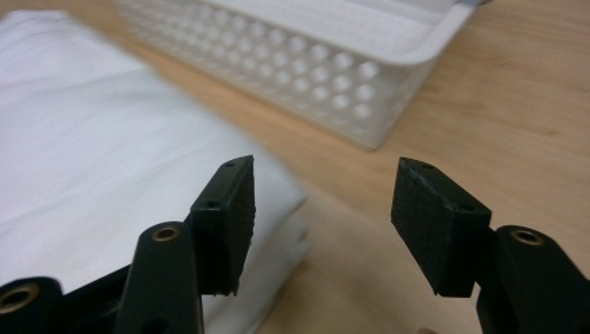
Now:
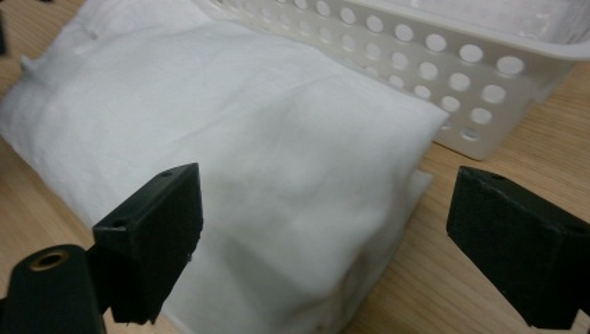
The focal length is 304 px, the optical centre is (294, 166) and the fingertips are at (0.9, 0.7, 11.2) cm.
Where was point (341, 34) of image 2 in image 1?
[256, 42]
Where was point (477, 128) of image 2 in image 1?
[365, 120]
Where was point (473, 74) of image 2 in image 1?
[349, 76]
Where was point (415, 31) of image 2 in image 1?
[306, 42]
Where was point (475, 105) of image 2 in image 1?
[358, 101]
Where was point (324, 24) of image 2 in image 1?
[244, 34]
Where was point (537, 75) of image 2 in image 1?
[387, 76]
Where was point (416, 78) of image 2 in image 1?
[314, 80]
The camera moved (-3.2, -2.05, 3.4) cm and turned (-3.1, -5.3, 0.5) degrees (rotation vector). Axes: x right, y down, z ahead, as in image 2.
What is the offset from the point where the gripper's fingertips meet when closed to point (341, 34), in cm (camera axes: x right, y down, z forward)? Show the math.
Same point in image 1: (256, 42)
Lens distortion: small
With the camera's turn undone = (256, 42) rotated by (3.1, 5.3, -0.5) degrees = (283, 24)
Shift in x = 283 - 341 = -58 px
Pixels from centre = 283 - 294 = -11 px
Depth = (focal length × move right - pixels from centre × move ahead) / shift = (304 × (-3.2) - (-11) × 3.4) / (-58) = (-972.8 - (-37.4)) / (-58) = -935.4 / (-58) = 16.1 cm
Right of the camera = (x - centre x) × depth / focal length = (341 - 294) × 16.1 / 304 = 2.5 cm
Down from the camera = (y - centre y) × depth / focal length = (34 - 166) × 16.1 / 304 = -7.0 cm
Offset = (right, down, depth) - fingertips = (2.5, -7.0, 16.1) - (0.9, 0.7, 11.2) = (1.6, -7.7, 4.9) cm
Would the fingertips close on that exact spot? no
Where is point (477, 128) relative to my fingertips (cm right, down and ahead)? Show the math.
Same point in image 1: (365, 120)
Lens distortion: small
With the camera's turn undone = (365, 120) rotated by (3.1, 5.3, -0.5) degrees = (396, 101)
Shift in x = 396 - 477 = -81 px
Pixels from centre = 396 - 294 = 102 px
Depth = (focal length × move right - pixels from centre × move ahead) / shift = (304 × (-3.2) - 102 × 3.4) / (-81) = (-972.8 - 346.8) / (-81) = -1319.6 / (-81) = 16.3 cm
Right of the camera = (x - centre x) × depth / focal length = (477 - 294) × 16.3 / 304 = 9.8 cm
Down from the camera = (y - centre y) × depth / focal length = (128 - 166) × 16.3 / 304 = -2.0 cm
Offset = (right, down, depth) - fingertips = (9.8, -2.0, 16.3) - (0.9, 0.7, 11.2) = (8.9, -2.7, 5.1) cm
Would the fingertips close on that exact spot? no
